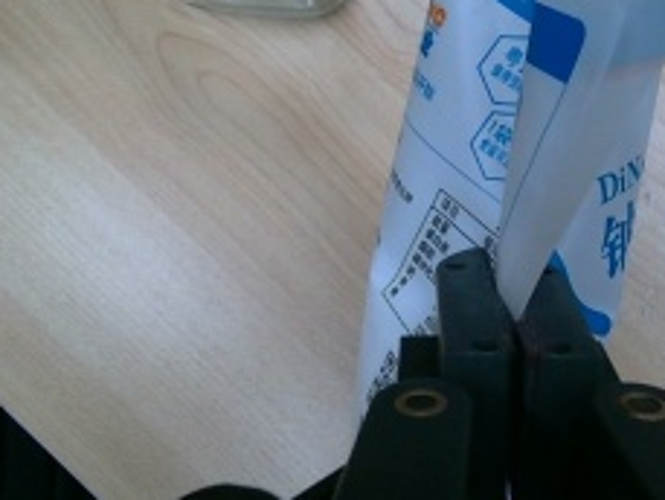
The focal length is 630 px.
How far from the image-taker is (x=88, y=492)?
262mm

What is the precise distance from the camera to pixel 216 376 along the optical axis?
23.5 cm

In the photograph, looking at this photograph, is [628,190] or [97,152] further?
[97,152]

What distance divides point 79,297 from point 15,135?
66mm

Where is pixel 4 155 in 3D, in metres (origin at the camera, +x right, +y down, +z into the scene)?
(-0.119, -0.034, 0.259)

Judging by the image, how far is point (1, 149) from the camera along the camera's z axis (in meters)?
0.259

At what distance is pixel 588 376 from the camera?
0.241 ft

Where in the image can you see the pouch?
[524,123]

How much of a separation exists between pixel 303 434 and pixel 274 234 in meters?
0.073

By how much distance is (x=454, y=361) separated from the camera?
0.078 m

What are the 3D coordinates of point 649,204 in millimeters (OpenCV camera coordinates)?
(113, -17, 211)

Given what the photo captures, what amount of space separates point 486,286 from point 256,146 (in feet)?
0.524

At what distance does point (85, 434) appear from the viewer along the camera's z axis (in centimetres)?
24.2

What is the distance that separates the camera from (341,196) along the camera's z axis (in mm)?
233

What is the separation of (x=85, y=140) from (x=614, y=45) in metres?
0.218

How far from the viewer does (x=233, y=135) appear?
0.243 metres

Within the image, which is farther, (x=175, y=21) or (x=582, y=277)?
(x=175, y=21)

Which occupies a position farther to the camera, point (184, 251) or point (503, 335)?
point (184, 251)
